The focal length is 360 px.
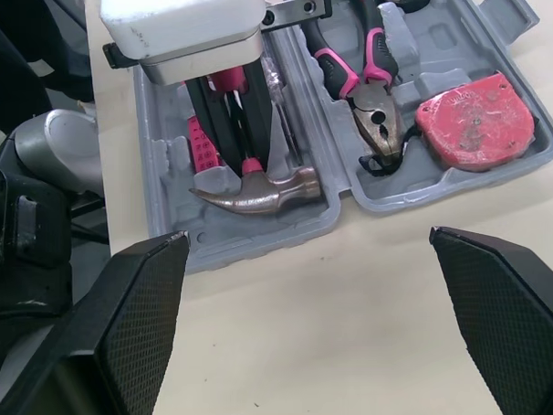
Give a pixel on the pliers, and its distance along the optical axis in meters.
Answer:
[375, 103], 0.229 meters

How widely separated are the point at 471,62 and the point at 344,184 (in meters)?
0.122

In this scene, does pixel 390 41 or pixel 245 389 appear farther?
pixel 390 41

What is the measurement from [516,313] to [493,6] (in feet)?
0.788

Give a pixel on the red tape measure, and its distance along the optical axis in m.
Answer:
(475, 122), 0.207 m

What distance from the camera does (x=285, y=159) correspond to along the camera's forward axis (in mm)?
226

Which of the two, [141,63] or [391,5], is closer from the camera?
[141,63]

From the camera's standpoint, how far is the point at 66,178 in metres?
0.384

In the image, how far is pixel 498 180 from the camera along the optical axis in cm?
20.0

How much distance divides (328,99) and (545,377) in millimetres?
205

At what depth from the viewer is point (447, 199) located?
214mm

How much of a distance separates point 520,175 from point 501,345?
0.178 m

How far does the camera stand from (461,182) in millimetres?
199

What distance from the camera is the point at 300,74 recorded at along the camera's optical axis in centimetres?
24.4

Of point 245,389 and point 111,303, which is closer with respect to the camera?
point 111,303

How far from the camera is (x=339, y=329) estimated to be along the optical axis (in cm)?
19.6

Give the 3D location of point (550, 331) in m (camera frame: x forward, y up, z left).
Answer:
(0.058, -0.020, -0.045)

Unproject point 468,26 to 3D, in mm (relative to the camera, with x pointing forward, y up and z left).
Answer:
(239, 122, -130)

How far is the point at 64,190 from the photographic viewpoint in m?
0.384
